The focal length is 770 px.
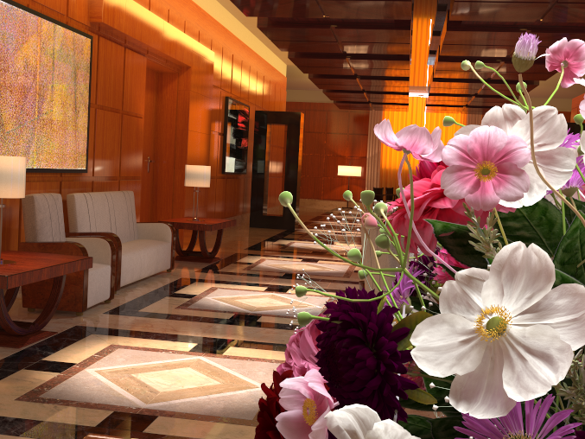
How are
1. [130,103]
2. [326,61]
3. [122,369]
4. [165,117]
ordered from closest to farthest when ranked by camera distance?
[122,369], [130,103], [165,117], [326,61]

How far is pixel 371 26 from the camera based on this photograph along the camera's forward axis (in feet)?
34.9

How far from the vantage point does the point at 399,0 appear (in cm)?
882

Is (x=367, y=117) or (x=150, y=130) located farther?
(x=367, y=117)

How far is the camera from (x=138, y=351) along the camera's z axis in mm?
5170

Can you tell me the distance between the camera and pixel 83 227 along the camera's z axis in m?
7.43

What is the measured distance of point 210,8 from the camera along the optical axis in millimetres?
12981

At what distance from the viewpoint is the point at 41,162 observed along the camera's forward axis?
7.08 meters

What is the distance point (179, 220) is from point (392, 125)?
59.5ft

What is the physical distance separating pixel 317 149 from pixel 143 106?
59.3ft

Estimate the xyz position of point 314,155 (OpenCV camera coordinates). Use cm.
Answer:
(81, -233, 2772)

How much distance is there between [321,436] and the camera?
0.40 meters

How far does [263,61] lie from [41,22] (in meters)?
11.1

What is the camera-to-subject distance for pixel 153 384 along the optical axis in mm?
4426

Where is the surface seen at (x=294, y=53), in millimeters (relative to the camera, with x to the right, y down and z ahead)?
(29, -2988, 13694)

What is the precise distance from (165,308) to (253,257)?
4.27 m

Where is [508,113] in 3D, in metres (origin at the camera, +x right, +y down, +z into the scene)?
(0.15, -0.08, 0.55)

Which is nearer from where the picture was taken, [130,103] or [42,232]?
[42,232]

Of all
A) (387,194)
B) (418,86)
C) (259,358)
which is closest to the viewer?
(259,358)

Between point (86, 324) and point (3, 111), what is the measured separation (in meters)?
1.97

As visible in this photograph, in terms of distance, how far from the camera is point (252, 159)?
16.3 meters

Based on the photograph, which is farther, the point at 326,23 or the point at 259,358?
the point at 326,23

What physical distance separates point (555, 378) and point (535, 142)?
0.82 ft
